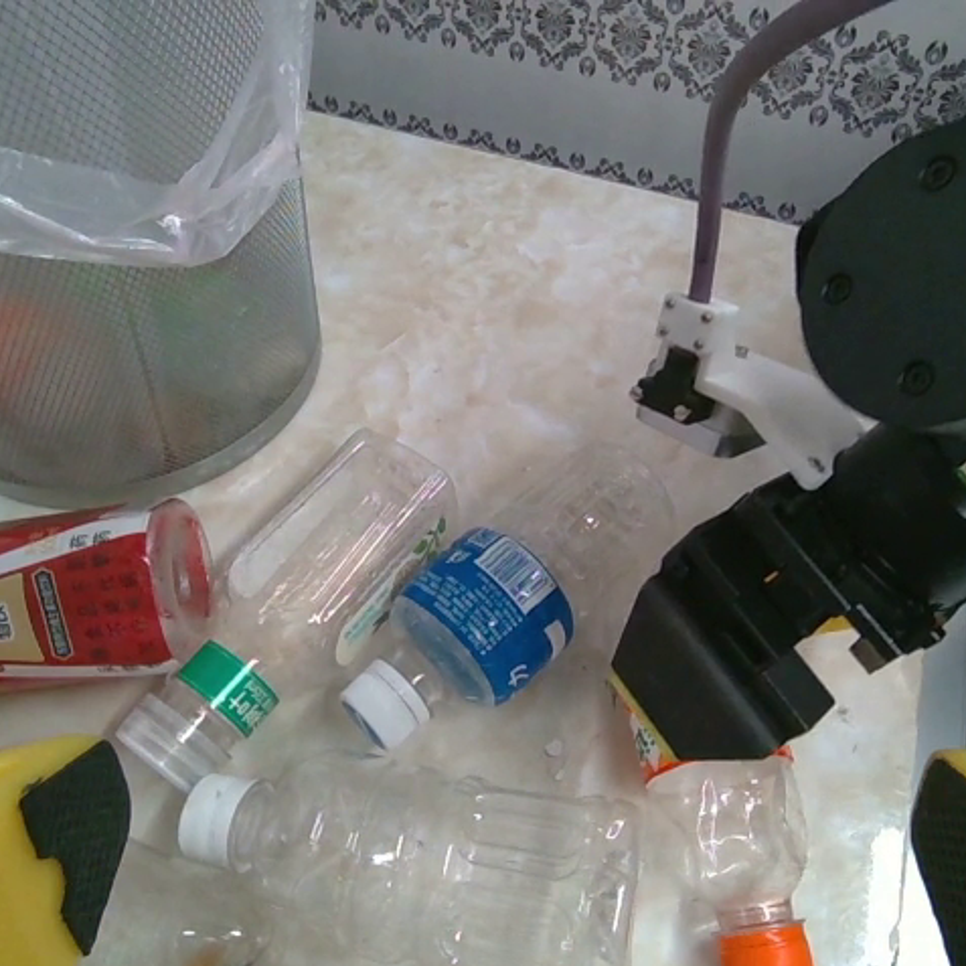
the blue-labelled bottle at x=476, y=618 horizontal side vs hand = left
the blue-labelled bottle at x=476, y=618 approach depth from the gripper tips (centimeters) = 18.2
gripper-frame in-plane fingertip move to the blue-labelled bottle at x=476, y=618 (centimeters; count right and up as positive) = -1.6, -10.4
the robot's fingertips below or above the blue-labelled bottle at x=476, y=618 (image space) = below
